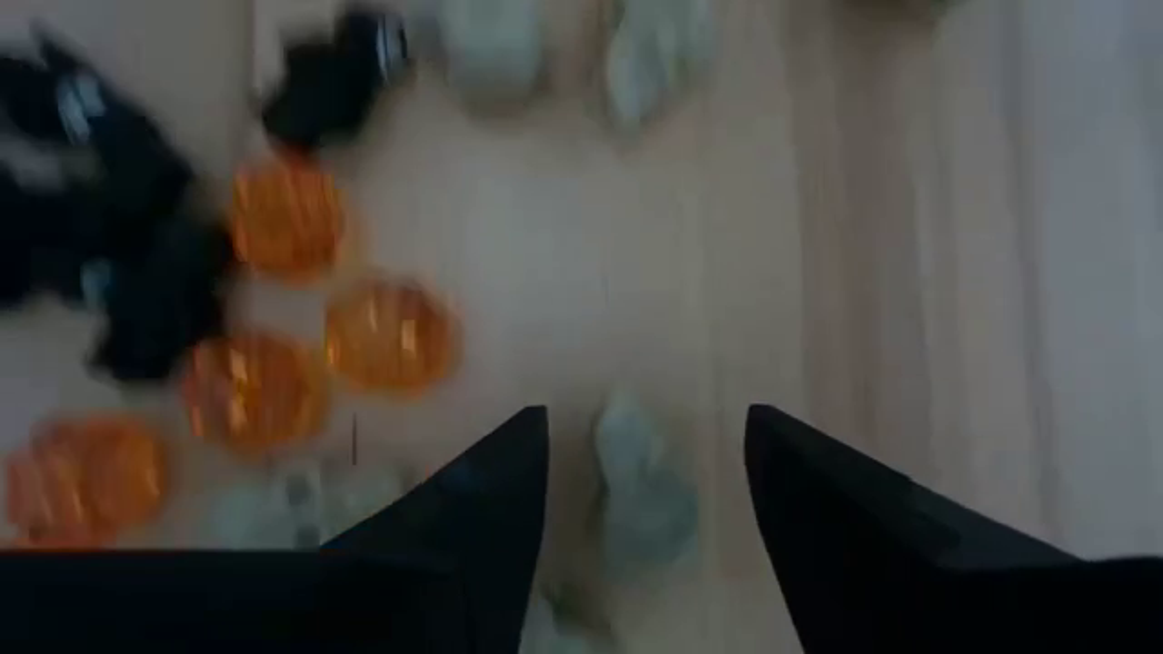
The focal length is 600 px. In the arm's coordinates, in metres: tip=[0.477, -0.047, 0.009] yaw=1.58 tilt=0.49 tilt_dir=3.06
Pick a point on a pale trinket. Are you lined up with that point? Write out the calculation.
Pale trinket: at (636, 493)
Going straight down, the gripper lands at: (630, 429)
Gap right in the picture ≈ 0.001 m
Gap up in the picture ≈ -0.013 m
Picture right, in the arm's axes = (cos(yaw), sin(yaw)) = (cos(1.58), sin(1.58)) = (-0.009, 1.000)
Picture up, in the arm's axes = (-sin(yaw), cos(yaw)) = (-1.000, -0.009)
Move = gap right × picture right + gap up × picture up = 0.001 × (-0.009, 1.000) + (-0.013) × (-1.000, -0.009) = (0.013, 0.001) m
Target = tip + move = (0.477, -0.047) + (0.013, 0.001) = (0.490, -0.046) m
Distance to move = √(0.013² + 0.001²) = 0.013 m
Lined up (within 0.02 m)? 0.013 < 0.02, so yes
